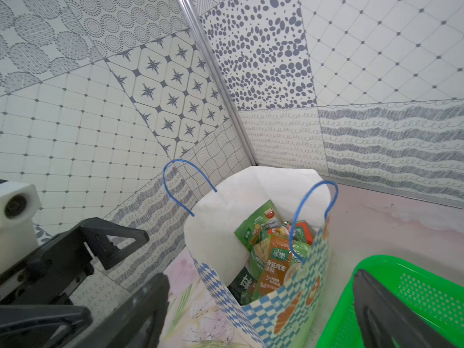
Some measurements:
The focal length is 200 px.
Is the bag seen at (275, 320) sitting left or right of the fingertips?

right

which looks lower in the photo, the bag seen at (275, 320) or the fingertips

the bag seen at (275, 320)

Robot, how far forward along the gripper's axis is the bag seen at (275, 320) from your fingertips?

9.3cm

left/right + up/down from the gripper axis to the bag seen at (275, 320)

right 2.3cm; down 20.9cm

